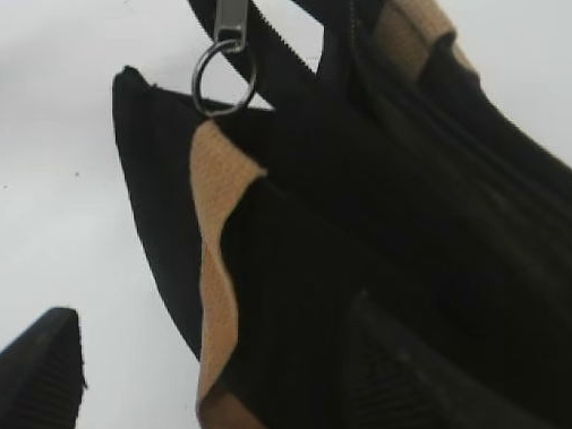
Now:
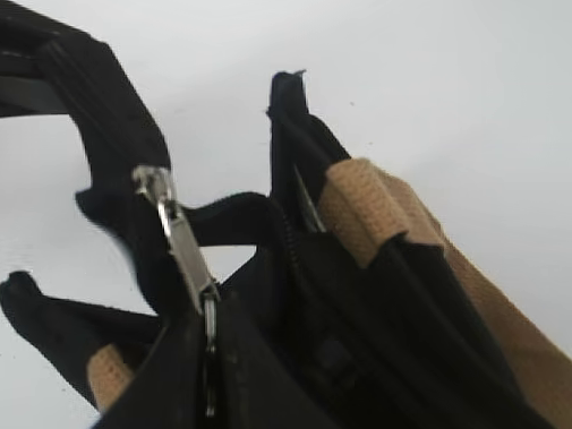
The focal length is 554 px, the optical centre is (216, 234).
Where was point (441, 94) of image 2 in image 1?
[475, 32]
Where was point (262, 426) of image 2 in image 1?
on the gripper
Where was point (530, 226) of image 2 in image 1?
[554, 146]
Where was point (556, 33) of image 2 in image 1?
out of view
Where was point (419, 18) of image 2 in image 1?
out of view
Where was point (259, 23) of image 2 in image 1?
out of view
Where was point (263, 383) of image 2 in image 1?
on the gripper
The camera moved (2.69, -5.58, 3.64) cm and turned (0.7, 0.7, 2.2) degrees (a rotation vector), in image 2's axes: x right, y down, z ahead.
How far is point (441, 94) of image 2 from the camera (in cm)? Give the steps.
Match in image 1: (475, 32)
Lens distortion: small
With the camera's turn undone = (475, 32) rotated by (-0.7, -0.7, -2.2) degrees = (458, 31)
Shift in y = 31 - 94 = -63 px
Pixels from centre = 31 - 234 = -203 px
Depth = (focal length × move down - pixels from centre × move ahead) / shift = (554 × (-5.58) - (-203) × 3.64) / (-63) = (-3091.32 - (-738.92)) / (-63) = -2352.4 / (-63) = 37.3 cm
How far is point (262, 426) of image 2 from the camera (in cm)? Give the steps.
Match in image 1: it moves with the camera, so can't triangulate
Estimated depth ≈ 7.5 cm
